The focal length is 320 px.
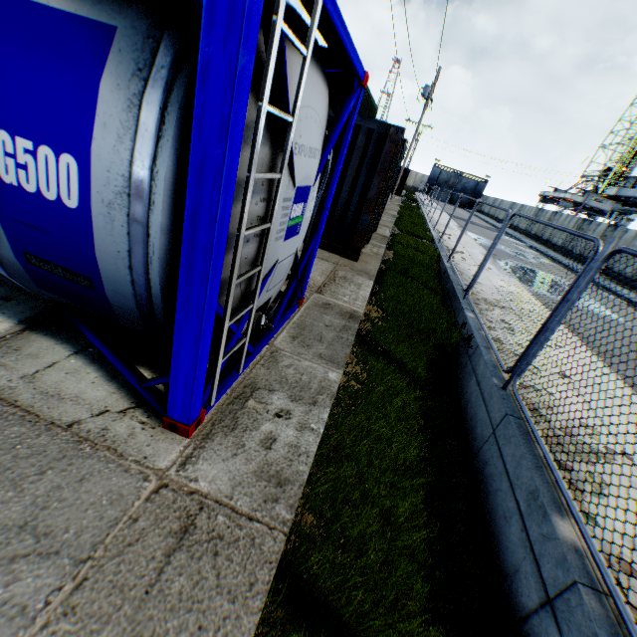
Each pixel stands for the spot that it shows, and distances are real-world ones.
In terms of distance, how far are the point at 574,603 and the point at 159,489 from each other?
3.02 metres

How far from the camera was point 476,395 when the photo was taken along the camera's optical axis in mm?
4977

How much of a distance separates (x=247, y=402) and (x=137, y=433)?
0.89m

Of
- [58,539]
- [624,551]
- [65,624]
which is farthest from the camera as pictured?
[624,551]

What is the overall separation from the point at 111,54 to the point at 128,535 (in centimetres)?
261

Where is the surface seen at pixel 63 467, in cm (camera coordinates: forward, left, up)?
(202, 162, -94)

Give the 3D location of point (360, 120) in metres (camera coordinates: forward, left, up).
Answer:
(6.79, -0.90, 4.21)

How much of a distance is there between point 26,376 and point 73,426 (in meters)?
0.68

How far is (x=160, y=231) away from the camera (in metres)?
1.83

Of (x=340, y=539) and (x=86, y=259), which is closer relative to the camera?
(x=86, y=259)

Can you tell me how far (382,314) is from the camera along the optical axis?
6.34 meters

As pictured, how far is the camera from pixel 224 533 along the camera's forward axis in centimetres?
195

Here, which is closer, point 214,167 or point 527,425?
point 214,167

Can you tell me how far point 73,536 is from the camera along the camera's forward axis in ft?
5.69

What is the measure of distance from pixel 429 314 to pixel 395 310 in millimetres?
823

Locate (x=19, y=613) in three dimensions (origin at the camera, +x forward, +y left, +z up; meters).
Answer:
(1.44, 1.36, -1.34)

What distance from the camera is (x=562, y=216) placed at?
32.1 m

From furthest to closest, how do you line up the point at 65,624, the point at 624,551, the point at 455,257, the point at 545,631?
1. the point at 455,257
2. the point at 624,551
3. the point at 545,631
4. the point at 65,624

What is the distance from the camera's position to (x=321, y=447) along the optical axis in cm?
339

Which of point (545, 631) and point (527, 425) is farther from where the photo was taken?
point (527, 425)

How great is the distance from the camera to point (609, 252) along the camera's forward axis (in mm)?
3428

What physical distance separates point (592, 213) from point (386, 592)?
223ft

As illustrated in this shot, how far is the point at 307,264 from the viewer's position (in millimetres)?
4621
